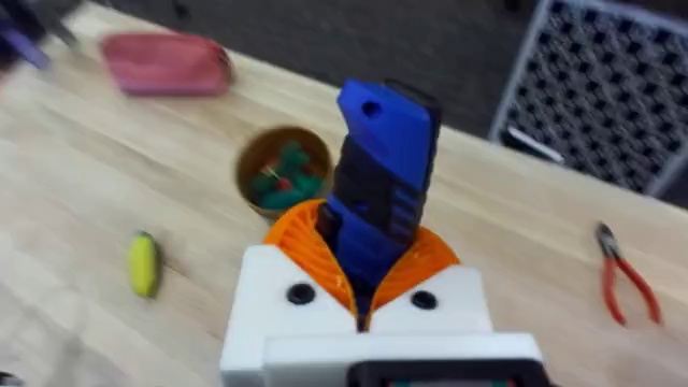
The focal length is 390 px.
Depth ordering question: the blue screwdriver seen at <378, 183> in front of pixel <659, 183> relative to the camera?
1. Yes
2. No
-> 1
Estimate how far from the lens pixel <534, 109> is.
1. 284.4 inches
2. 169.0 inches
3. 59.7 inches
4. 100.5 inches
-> 3
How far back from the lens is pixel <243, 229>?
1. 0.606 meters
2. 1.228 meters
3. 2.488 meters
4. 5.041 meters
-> 1
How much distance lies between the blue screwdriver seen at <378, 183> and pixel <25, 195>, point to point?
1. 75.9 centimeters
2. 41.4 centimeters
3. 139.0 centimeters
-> 1
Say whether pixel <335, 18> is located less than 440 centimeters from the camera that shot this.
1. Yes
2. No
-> 1
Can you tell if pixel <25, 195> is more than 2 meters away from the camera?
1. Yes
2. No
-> 2
